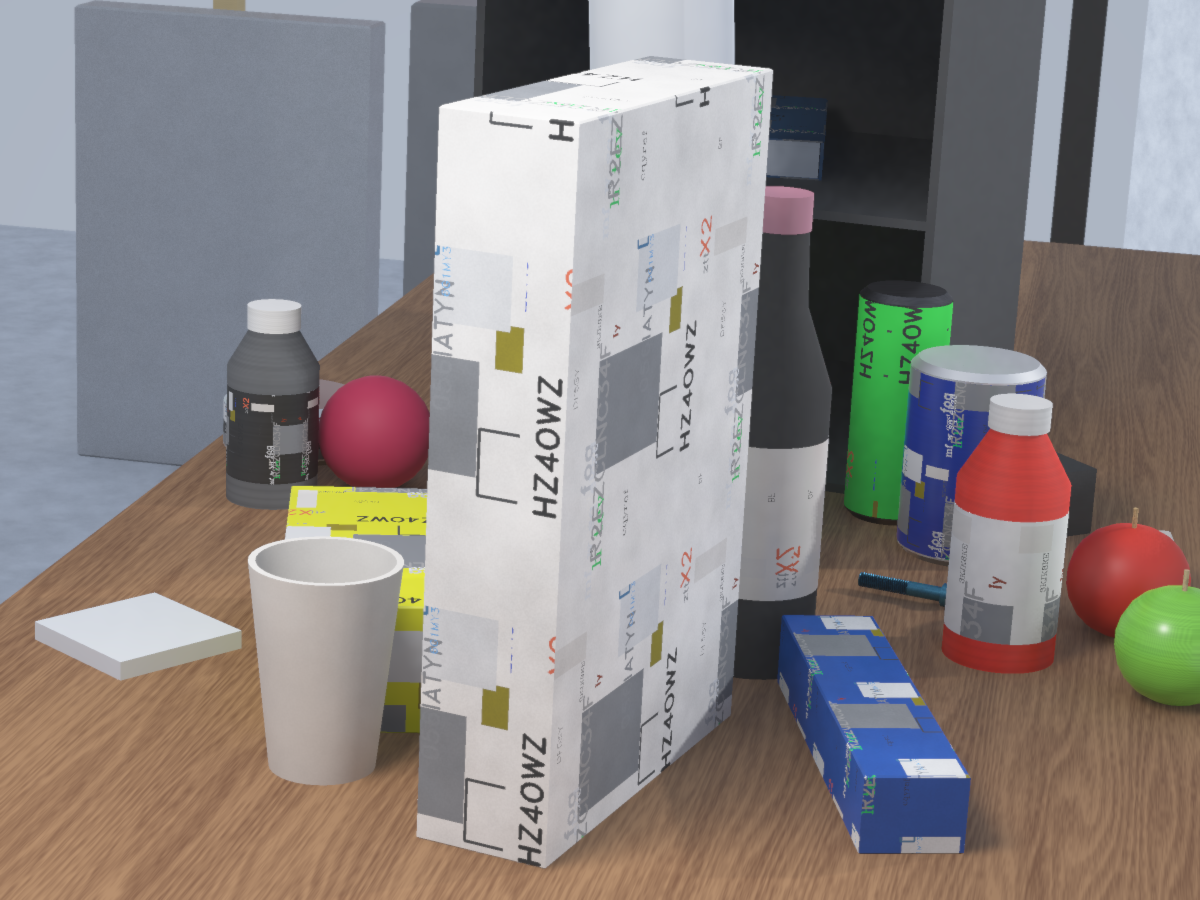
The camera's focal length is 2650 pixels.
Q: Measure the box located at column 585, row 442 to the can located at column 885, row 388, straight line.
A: 1.7 feet
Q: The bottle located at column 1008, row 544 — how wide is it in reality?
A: 0.2 feet
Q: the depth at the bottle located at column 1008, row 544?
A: 4.2 feet
